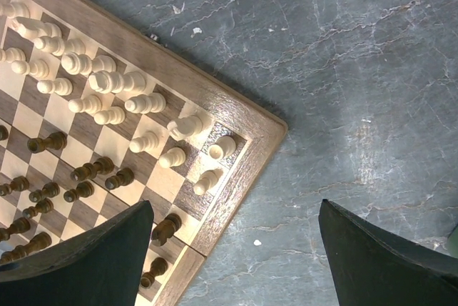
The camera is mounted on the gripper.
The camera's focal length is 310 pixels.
In a vertically flipped version of this photo, is the dark pawn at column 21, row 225 on the right or left?
left
If the board at column 10, row 105 gets towed away from the middle of the image, which side goes first, right or left?
left
If the wrist turned the camera toward the dark pawn, would it be turning right or left?
left
Should a centred tool travel away from or towards the right side of the frame to grab the board at column 10, row 105?
away from
